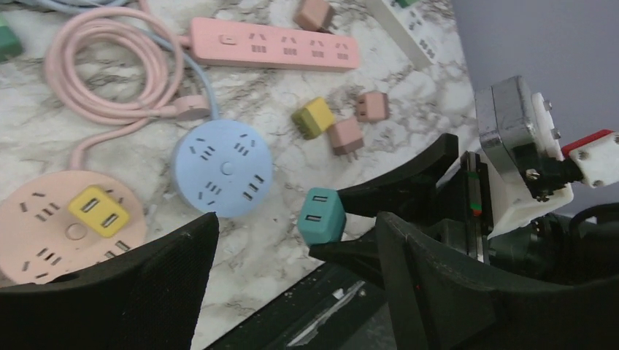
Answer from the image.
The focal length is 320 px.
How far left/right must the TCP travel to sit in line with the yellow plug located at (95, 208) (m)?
Around 0.161 m to the left.
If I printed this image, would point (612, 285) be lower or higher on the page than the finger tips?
Point (612, 285) is lower in the image.
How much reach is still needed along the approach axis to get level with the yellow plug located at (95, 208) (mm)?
Roughly 59 mm ahead of the tips.
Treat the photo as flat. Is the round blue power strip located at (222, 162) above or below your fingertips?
The round blue power strip located at (222, 162) appears above the fingertips in the photo.
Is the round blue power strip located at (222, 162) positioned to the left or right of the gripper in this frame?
Going by the photo, left.
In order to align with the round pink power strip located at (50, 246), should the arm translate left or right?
That's left.
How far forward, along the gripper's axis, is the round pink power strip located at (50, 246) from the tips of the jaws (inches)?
About 1.8 in, forward only.
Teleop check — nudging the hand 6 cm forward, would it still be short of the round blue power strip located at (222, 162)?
yes
